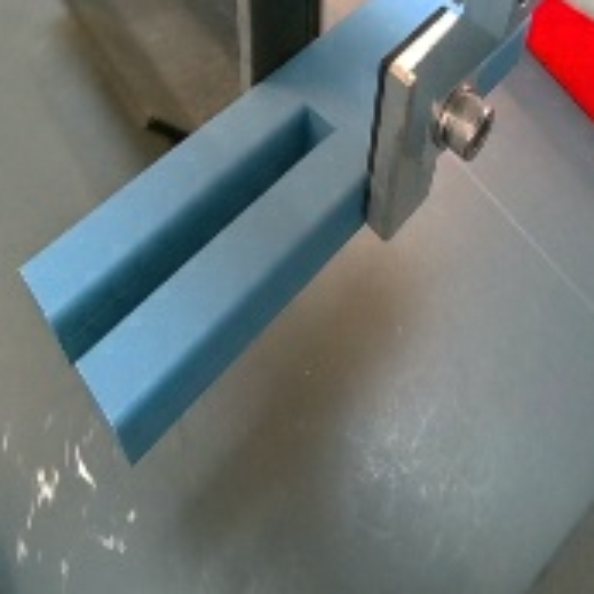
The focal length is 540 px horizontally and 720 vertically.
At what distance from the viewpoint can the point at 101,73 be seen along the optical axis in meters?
0.299

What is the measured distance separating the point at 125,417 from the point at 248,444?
0.118 m

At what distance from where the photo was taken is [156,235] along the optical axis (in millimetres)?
132

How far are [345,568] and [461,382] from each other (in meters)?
0.077

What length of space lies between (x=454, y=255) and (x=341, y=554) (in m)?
0.117

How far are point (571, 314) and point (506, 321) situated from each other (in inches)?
1.22

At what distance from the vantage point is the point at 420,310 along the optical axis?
246mm

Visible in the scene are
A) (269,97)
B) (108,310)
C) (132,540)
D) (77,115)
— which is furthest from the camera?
(77,115)

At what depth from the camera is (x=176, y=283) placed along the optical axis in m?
0.123

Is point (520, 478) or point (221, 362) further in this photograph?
point (520, 478)

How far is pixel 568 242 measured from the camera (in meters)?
0.261

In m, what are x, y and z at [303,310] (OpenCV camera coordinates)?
(0.003, 0.004, 0.245)

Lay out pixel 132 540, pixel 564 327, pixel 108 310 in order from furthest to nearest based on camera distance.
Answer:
pixel 564 327 > pixel 132 540 > pixel 108 310

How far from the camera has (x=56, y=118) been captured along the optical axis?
0.286m

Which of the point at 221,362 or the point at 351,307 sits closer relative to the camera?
the point at 221,362

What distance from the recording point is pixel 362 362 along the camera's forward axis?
0.236 metres

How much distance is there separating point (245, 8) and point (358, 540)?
0.491 feet

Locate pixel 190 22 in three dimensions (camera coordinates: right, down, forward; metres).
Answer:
(-0.062, -0.120, 0.305)

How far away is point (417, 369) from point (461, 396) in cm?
2.0

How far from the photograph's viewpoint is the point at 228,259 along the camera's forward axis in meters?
0.127

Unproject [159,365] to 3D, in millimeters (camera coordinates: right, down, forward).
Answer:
(-29, 11, 114)

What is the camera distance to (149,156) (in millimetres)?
277

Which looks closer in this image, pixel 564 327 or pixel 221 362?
pixel 221 362
